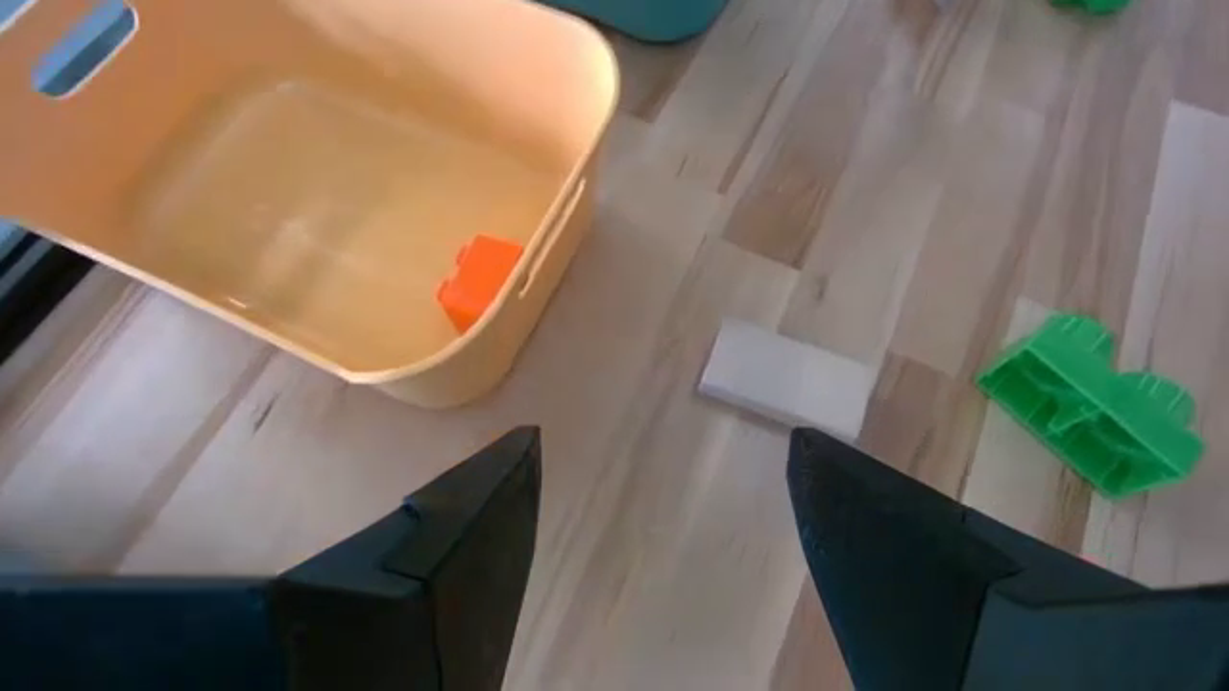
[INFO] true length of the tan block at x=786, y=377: 6.0 cm
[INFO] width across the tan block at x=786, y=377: 3.3 cm
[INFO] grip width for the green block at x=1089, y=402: 3.8 cm
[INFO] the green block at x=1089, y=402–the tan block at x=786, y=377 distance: 10.4 cm
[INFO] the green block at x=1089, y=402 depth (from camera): 21.5 cm
